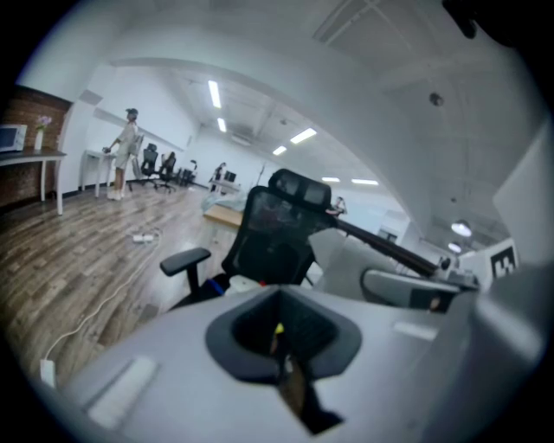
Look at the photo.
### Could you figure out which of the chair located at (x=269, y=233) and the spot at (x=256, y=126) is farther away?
the spot at (x=256, y=126)

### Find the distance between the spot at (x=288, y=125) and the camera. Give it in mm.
Maybe 3674 mm.

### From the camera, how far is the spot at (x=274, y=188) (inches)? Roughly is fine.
That's 27 in.

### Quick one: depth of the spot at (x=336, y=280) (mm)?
Depth: 146 mm.

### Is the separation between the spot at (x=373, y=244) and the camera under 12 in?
no

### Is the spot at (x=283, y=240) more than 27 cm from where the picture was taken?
yes

